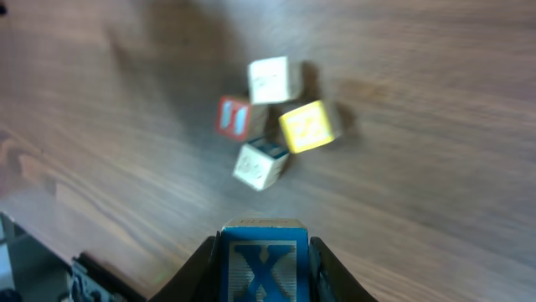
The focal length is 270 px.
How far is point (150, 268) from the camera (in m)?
0.381
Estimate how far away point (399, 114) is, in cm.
18.6
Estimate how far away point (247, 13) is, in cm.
22.3
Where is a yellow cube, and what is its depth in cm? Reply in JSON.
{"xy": [311, 122], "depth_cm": 18.6}
